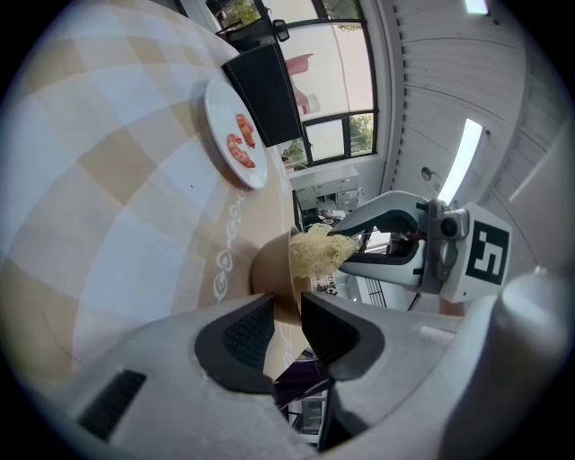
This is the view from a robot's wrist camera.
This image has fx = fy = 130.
Which has the larger depth value, the spot at pixel <174, 169> or the tan bowl near <268, 274>? Tell me briefly.
That's the tan bowl near <268, 274>.
How much further from the camera does the spot at pixel <373, 182> appear to be than the scrubber near <316, 252>? Tell me briefly.
Close to 2896 mm.
The spot at pixel <193, 193> — depth? Tell me briefly.
It's about 84 mm away.
